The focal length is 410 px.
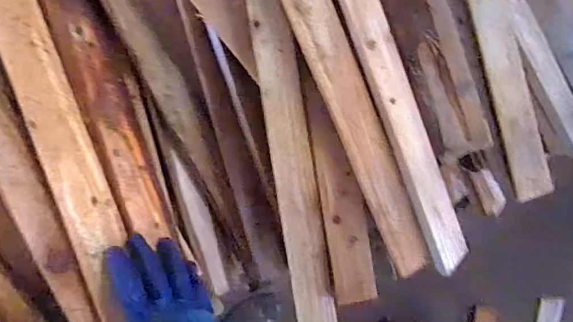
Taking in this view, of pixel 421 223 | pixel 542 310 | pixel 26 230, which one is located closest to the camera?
pixel 26 230

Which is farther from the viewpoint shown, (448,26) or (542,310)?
(542,310)

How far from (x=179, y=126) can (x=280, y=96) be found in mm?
155

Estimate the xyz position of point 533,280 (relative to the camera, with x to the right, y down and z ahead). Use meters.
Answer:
(0.621, 0.299, 1.008)

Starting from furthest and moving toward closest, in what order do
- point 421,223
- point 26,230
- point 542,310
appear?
point 542,310 → point 421,223 → point 26,230

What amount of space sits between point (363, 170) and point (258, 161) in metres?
0.14

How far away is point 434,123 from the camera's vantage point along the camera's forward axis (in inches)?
20.06

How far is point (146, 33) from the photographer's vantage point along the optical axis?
540 millimetres

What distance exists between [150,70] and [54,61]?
0.11m

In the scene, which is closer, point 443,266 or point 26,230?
point 26,230

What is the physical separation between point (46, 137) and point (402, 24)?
435mm

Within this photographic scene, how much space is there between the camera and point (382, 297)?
1.00 metres

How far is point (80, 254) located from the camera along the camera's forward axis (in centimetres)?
45.3

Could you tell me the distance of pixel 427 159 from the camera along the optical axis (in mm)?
503

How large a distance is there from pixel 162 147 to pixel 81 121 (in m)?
0.11

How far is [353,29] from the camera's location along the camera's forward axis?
458 millimetres

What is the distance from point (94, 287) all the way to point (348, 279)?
288 mm

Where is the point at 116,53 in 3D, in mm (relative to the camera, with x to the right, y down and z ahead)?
(-214, -138, 528)

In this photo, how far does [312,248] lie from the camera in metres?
0.53

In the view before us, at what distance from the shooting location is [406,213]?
1.656 ft

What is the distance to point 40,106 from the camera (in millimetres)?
461

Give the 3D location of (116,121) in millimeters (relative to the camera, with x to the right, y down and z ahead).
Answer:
(-204, -49, 506)
